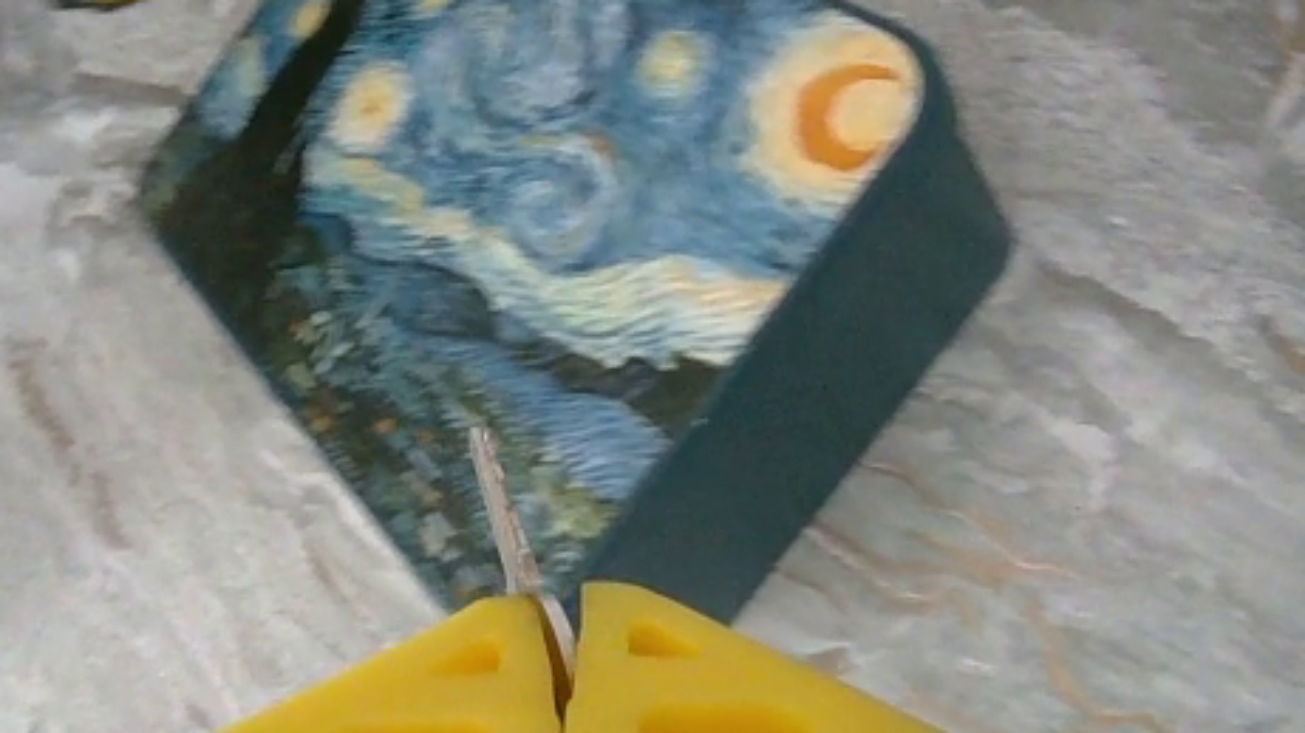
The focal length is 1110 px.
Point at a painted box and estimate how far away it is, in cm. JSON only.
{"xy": [533, 165], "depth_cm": 21.6}
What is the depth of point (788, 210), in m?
0.185
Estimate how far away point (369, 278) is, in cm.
22.9
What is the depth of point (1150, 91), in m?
0.234
